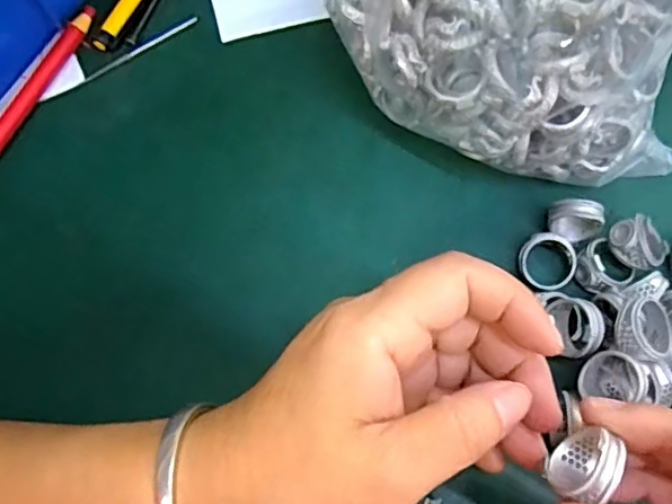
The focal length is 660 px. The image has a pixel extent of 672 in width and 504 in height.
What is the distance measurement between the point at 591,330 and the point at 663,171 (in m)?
0.099

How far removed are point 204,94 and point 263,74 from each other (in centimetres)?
3.0

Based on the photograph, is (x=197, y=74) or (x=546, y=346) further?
(x=197, y=74)

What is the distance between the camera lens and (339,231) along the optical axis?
306mm

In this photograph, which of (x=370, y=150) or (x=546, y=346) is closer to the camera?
(x=546, y=346)

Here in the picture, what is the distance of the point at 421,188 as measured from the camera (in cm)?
31.2

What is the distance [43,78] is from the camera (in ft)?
1.069

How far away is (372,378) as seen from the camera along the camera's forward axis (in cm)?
18.9

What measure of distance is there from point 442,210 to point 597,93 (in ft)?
0.289

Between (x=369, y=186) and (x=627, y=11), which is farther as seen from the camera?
(x=369, y=186)

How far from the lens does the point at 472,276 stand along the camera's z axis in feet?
0.644

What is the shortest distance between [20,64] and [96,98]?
38 mm

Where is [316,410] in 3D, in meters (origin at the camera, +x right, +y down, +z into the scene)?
(-0.005, 0.045, 0.185)

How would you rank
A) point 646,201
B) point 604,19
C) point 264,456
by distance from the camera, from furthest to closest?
point 646,201
point 604,19
point 264,456

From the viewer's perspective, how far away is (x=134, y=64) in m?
0.333

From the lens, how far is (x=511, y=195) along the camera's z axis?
0.305m

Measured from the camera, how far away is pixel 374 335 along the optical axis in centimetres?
19.0

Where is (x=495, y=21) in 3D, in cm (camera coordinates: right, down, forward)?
(6.0, -8.7, 24.5)

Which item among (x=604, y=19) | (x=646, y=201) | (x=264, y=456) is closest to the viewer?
(x=264, y=456)

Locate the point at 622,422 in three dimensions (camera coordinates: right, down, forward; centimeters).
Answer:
(8.7, 5.2, 19.5)

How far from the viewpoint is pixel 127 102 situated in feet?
1.078

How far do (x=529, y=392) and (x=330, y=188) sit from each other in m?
0.143

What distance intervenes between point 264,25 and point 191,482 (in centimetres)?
23.0
